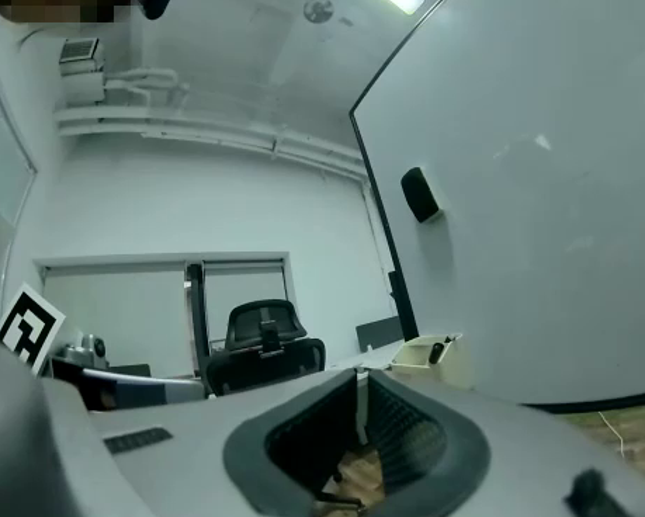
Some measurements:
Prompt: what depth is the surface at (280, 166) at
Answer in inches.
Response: Its depth is about 90.1 inches.

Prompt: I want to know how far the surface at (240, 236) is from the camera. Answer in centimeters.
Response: Depth: 186.9 centimeters.

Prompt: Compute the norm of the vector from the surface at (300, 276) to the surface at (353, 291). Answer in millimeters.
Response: Approximately 595 millimeters.

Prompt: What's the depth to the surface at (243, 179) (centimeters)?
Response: Roughly 204.8 centimeters from the viewpoint.

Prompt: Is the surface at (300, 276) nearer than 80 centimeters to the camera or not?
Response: Nope.

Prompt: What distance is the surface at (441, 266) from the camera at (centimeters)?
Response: Maybe 36.9 centimeters.

